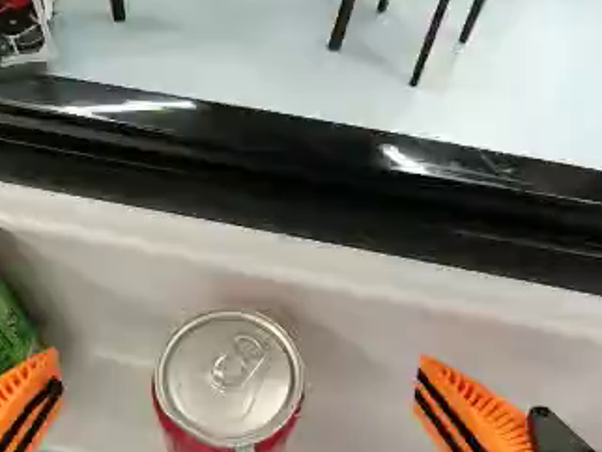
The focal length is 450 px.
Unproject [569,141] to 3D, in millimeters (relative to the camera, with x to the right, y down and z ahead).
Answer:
(887, -277, 1644)

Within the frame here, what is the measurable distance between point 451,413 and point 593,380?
0.07 m

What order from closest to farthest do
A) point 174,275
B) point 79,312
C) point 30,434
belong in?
1. point 30,434
2. point 174,275
3. point 79,312

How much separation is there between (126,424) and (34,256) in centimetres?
10.1

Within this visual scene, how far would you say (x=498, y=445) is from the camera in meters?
0.13

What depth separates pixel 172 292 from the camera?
191 millimetres

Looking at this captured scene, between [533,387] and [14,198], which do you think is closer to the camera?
[14,198]

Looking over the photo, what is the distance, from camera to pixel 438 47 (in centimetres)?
194.3

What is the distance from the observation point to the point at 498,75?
1.87m

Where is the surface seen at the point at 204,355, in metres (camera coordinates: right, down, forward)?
(-0.036, 0.048, 0.160)

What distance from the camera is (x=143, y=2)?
188.6 centimetres

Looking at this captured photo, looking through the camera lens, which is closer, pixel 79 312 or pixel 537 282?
pixel 537 282

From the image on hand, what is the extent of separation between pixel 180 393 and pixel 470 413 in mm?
96

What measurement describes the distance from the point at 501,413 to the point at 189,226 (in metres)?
0.12

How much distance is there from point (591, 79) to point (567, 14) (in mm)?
558

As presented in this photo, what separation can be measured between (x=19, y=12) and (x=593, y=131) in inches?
75.56

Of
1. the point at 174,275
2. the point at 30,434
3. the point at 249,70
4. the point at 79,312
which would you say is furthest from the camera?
the point at 249,70

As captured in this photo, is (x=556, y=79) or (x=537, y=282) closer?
(x=537, y=282)

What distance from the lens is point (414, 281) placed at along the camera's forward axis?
5.81 inches

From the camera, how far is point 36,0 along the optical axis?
1.32 meters

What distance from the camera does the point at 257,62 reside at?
1695mm

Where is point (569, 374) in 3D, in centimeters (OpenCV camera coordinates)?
(10.5, 5.9, 18.5)

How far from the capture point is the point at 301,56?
1.76m
